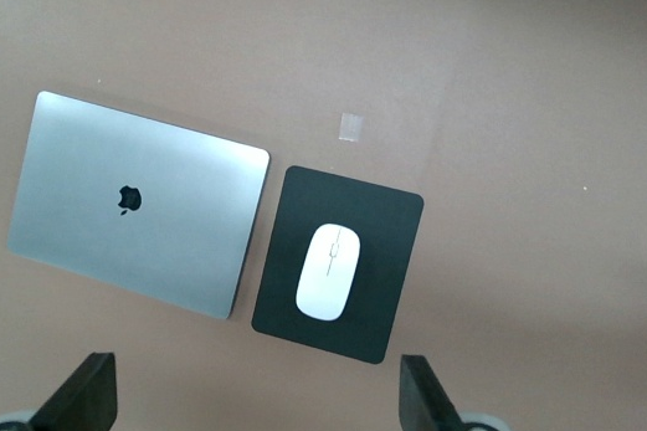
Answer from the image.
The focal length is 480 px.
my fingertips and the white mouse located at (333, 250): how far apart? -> 0.400 m.
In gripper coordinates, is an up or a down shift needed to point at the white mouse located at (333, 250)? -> Down.
